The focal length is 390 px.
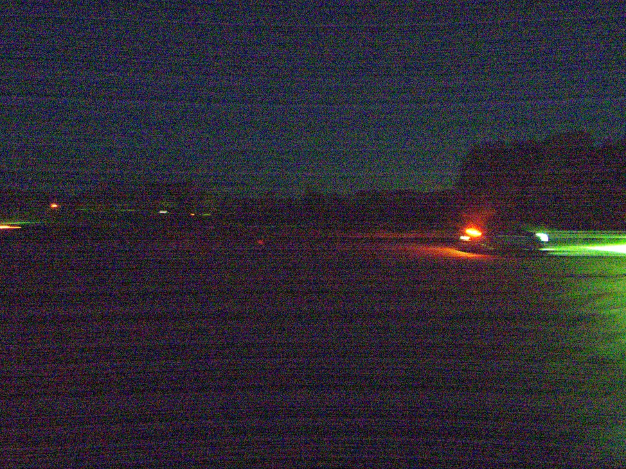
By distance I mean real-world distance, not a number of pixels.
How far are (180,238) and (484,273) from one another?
65.4 ft

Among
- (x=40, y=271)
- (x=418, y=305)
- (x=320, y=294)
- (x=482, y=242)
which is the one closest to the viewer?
(x=418, y=305)

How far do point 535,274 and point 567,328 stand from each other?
698 centimetres

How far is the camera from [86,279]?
11.4m

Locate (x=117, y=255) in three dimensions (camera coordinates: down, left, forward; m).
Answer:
(0.94, 9.29, 19.08)

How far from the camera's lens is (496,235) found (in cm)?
2002

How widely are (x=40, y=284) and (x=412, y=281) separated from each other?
9.72 metres

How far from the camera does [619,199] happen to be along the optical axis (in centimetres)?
4655

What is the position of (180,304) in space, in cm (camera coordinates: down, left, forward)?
(129, 252, 754)

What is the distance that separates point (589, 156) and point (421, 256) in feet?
145

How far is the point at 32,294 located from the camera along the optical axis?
28.4 feet

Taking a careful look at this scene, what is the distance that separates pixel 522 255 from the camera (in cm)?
1858

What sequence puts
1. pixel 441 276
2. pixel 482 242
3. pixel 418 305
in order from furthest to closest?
1. pixel 482 242
2. pixel 441 276
3. pixel 418 305

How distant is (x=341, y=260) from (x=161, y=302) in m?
8.87

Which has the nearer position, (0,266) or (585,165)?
(0,266)

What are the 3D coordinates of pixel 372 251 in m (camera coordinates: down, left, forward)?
(0.86, -3.24, 20.73)

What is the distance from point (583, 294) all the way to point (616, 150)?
4718 centimetres

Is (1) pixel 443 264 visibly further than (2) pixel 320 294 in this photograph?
Yes

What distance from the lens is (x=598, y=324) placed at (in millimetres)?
5529

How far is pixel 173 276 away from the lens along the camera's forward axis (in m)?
12.5

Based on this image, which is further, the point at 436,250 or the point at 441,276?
the point at 436,250

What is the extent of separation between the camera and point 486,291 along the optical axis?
922 centimetres

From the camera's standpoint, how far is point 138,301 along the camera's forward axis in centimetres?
786
